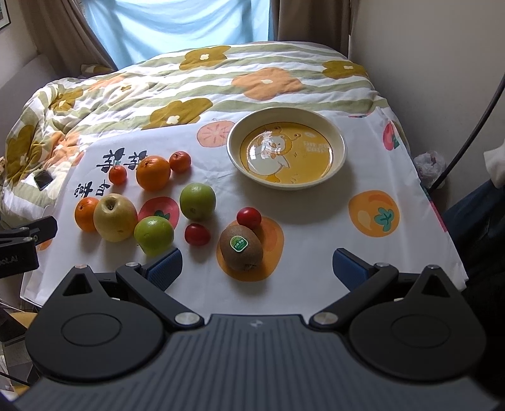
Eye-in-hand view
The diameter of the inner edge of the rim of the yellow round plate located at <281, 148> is 191 mm.
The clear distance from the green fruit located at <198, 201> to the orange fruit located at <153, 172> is 61 mm.
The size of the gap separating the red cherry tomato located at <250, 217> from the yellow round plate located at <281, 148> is 39 mm.
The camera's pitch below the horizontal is 57 deg.
